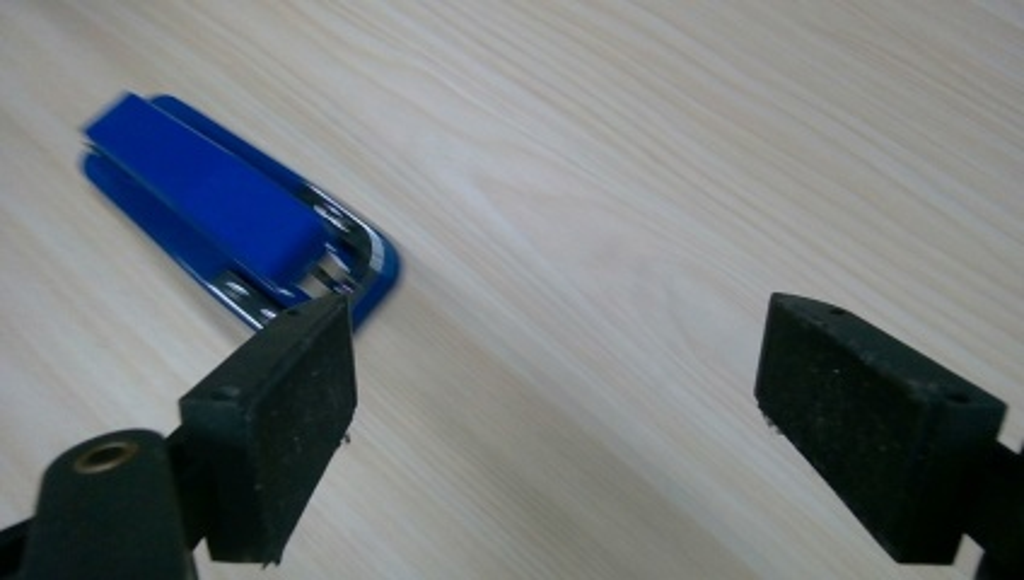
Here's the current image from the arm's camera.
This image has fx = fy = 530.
Taking its longest dimension, the blue stapler measures about 12 centimetres.
The blue stapler is at a depth of 18 centimetres.
The blue stapler is approximately 5 centimetres in width.
